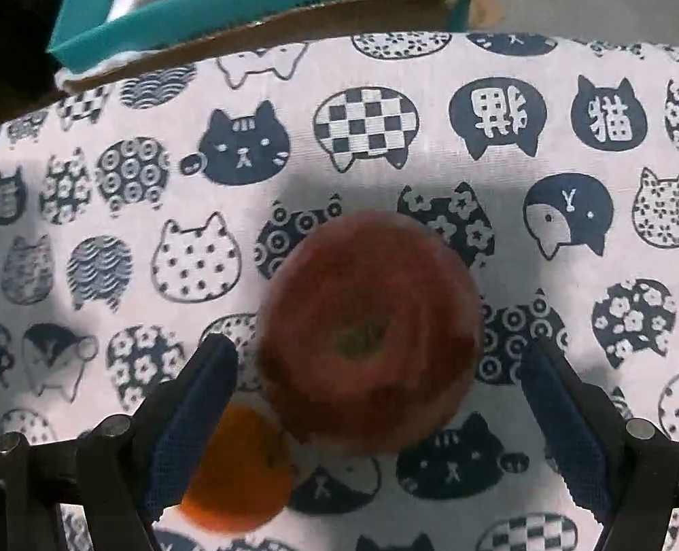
**Question:** Tell me the distance from the camera to the orange @ (234,473). I need it in centimeters.
**Answer:** roughly 11.6 cm

**Question:** Tell me the distance from the camera to the red apple @ (370,337). I need it in centimeters.
**Answer:** roughly 9.8 cm

**Question:** Tell me the distance from the camera to the surface at (542,356). I need it in centimeters.
**Answer:** roughly 9.7 cm

**Question:** Tell me the distance from the camera to the surface at (540,124). I need it in centimeters.
**Answer:** roughly 14.3 cm

**Question:** Tell me the distance from the camera to the surface at (61,251). I need it in centimeters.
**Answer:** roughly 17.4 cm

**Question:** Tell me the distance from the camera to the surface at (363,306). I need it in centimeters.
**Answer:** roughly 9.9 cm

